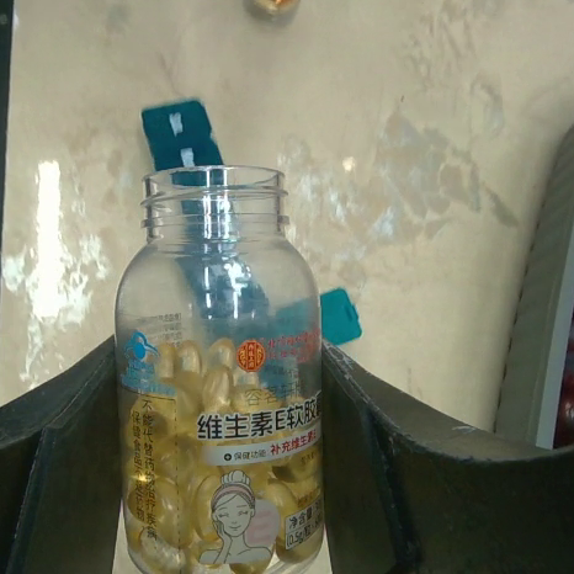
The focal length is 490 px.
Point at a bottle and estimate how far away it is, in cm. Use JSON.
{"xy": [218, 312], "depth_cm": 10.0}
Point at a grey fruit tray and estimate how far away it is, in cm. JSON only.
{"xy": [541, 328], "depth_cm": 25.9}
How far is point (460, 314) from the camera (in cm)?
30.6
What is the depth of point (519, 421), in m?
0.25
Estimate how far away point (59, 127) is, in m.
0.31
